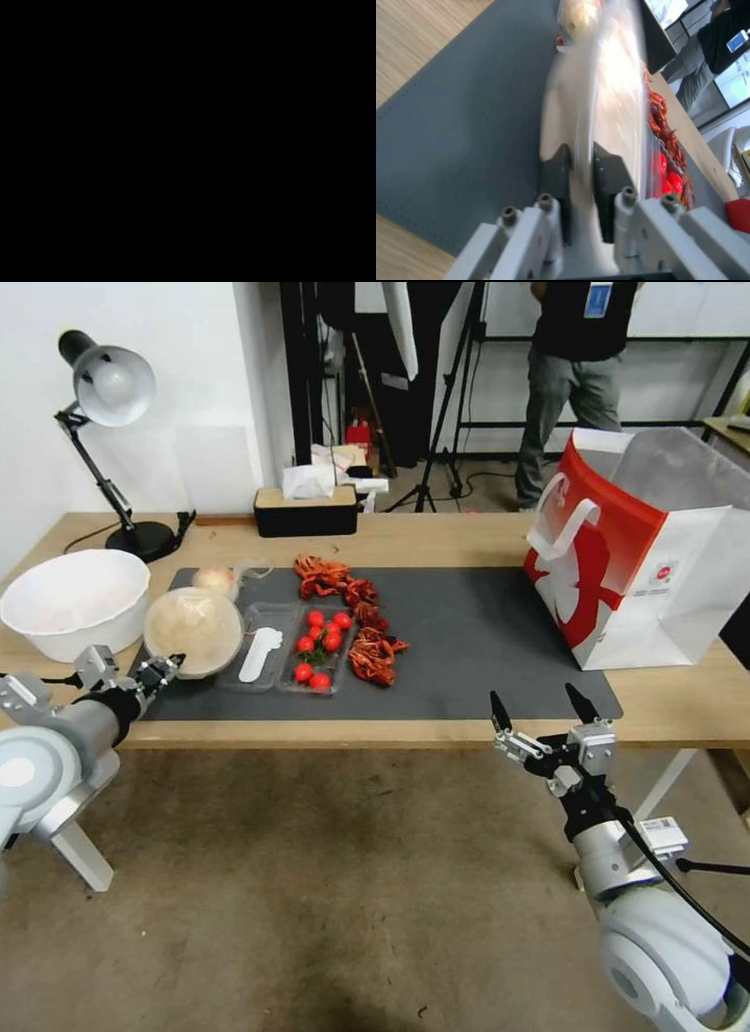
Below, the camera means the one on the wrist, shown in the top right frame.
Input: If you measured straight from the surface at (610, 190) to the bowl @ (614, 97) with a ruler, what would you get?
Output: Roughly 10.9 cm.
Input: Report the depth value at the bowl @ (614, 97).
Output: Roughly 19.3 cm from the viewpoint.
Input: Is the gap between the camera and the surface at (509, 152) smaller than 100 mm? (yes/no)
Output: No.
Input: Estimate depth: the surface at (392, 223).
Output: The depth is 10.6 cm.
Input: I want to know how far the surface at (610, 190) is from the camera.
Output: Somewhere near 10.1 cm.
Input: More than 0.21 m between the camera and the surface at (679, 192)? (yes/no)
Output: Yes.
